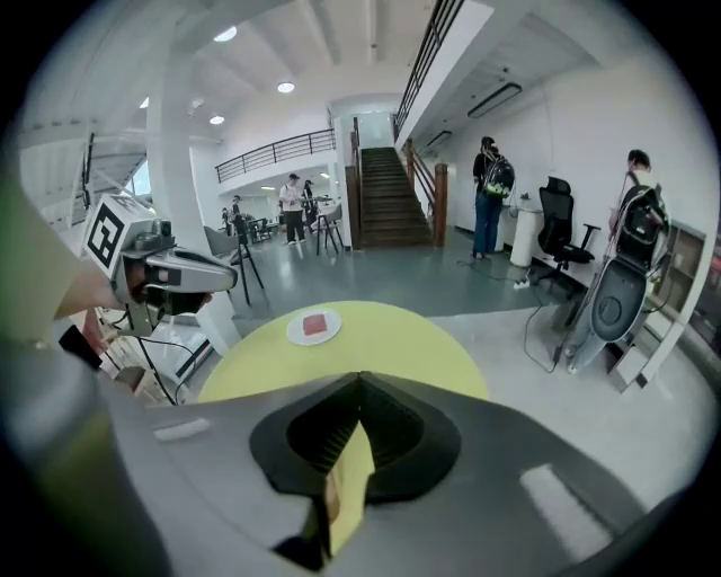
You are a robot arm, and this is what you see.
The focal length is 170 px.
I need the actual distance from the point at (455,147) to the point at (274,329), not the on-screen one.
=> A string stretched from the point at (455,147) to the point at (274,329) would measure 5.35 m.
How far away does the point at (425,268) sit from the point where this was shot?
=> The point at (425,268) sits 1.88 m from the camera.
Let me know the depth of the point at (426,281).
=> The estimated depth of the point at (426,281) from the camera is 1.61 m.
Distance of the point at (274,329) from the lens?
=> The distance between the lens and the point at (274,329) is 0.46 m.
Identify the one closer to the camera: the point at (344,360) or the point at (455,147).
=> Between the point at (344,360) and the point at (455,147), the one closer to the camera is the point at (344,360).
Estimate the distance from the camera to the point at (436,249).
=> In this image, the depth of the point at (436,249) is roughly 2.51 m.
So is the point at (465,317) further from the camera than 1.8 m, would you say? Yes or no?
=> no
